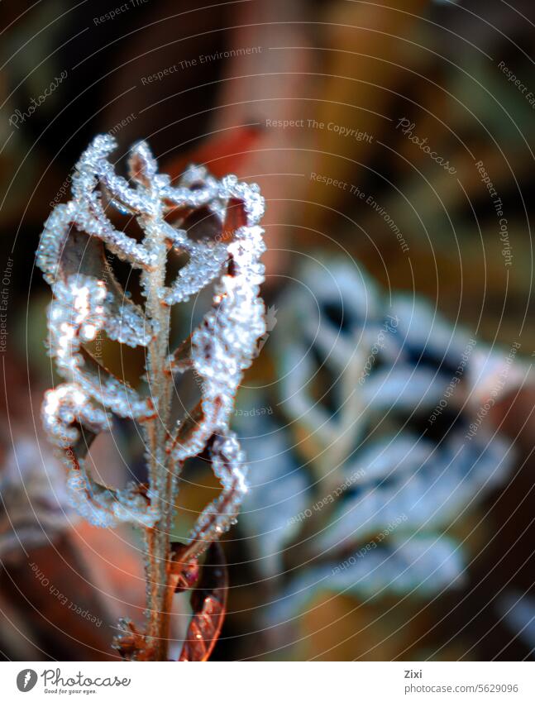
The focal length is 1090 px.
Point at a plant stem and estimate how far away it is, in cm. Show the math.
Position in the image: (160, 453)
Opposite edges: (156, 231), (160, 658)
Size in the image = √((160 - 156)² + (658 - 231)²) = 427 px
Real size ≈ 5.0 cm
Distance = focal length × real size / size in the image = 1090 × 5.0 / 427 = 12.8 cm
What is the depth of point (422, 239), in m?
0.134
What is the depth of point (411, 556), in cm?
13.4
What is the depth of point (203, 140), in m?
0.133
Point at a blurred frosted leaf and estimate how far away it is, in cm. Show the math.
Position in the image: (418, 487)
Opposite edges: (314, 542), (509, 447)
Size in the image = √((509 - 314)² + (542 - 447)²) = 217 px
Real size ≈ 2.7 cm
Distance = focal length × real size / size in the image = 1090 × 2.7 / 217 = 13.6 cm
